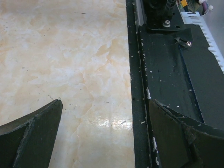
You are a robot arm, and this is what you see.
**Question:** 9.9 cm forward along the gripper axis — would that still leave it short of the black base rail near (170,87)?
**Answer:** No

**Question:** To grab the black base rail near (170,87), do I steer left or right?
**Answer:** Right

